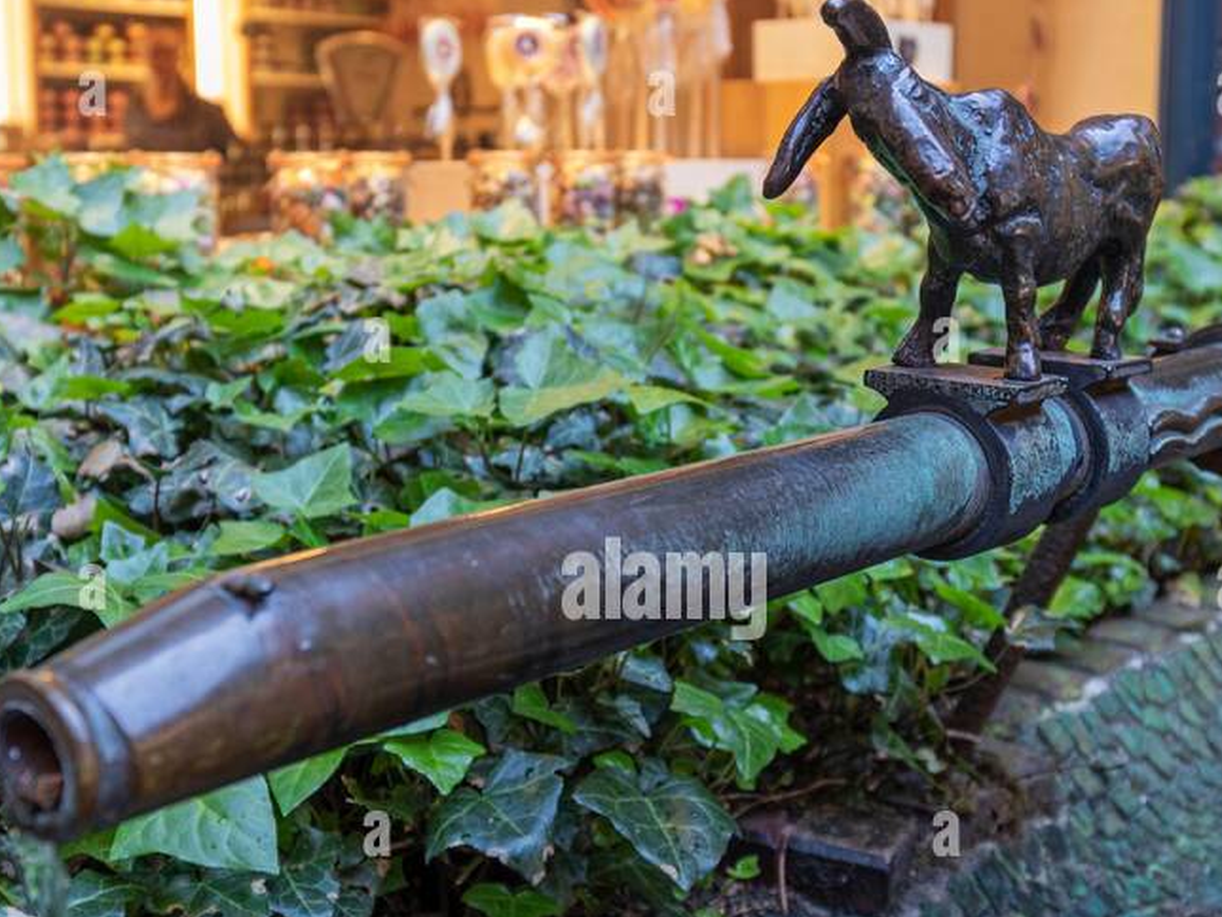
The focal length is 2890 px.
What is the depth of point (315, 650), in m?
0.931
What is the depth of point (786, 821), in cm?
153.7
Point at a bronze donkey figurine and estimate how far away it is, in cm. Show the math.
Location: (993, 190)
Edges: (820, 18), (1135, 295)
Size in the image = √((1135 - 820)² + (295 - 18)²) = 419 px
Real size ≈ 18.5 cm
Distance = focal length × real size / size in the image = 2890 × 18.5 / 419 = 127.6 cm
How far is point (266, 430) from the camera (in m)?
1.505
